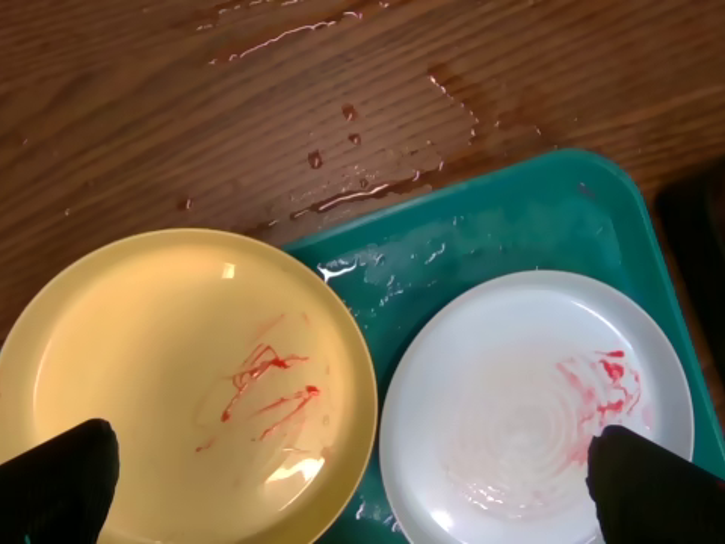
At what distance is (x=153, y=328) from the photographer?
25.4 cm

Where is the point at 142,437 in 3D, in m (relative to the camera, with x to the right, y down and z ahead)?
(-0.116, 0.087, 0.256)

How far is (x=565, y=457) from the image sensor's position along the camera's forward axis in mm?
295

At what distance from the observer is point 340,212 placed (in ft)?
0.933

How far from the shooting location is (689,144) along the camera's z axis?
314 mm

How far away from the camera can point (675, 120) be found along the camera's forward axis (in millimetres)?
313

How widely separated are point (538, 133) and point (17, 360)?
0.308 metres

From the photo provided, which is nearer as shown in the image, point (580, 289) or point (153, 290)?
point (153, 290)

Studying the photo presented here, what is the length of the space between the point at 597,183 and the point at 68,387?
316 mm

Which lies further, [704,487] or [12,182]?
[12,182]

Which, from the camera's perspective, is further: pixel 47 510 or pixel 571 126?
pixel 571 126

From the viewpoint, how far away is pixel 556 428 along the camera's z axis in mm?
294

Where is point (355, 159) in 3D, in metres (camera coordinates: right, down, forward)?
(-0.004, -0.066, 0.286)

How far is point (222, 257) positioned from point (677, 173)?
28.5 cm

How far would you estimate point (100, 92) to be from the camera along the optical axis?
0.880 feet

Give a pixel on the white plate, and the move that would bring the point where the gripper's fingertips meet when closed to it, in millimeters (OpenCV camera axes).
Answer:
(535, 407), offset (105, 46, 197)

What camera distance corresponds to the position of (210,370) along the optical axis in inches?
10.25

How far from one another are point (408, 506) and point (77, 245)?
0.767 ft
